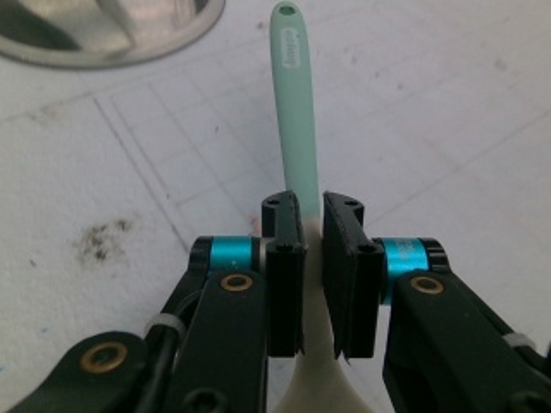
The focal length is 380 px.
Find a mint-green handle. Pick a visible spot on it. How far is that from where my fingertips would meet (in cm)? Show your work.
Where the fingertips would meet: at (305, 231), depth ≈ 11.4 cm
Mint-green handle: at (290, 43), depth ≈ 14.2 cm
Ahead = object depth − fingertip depth = 14.2 − 11.4 = 2.8 cm
Right of the fingertips ≈ -0.3 cm
Down from the fingertips ≈ -7.0 cm
Straight-line distance = √(ahead² + right² + down²) = √(2.8² + (-0.3)² + (-7.0)²) = 7.5 cm
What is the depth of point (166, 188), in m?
0.153
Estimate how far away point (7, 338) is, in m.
0.117
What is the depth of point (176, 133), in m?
0.170
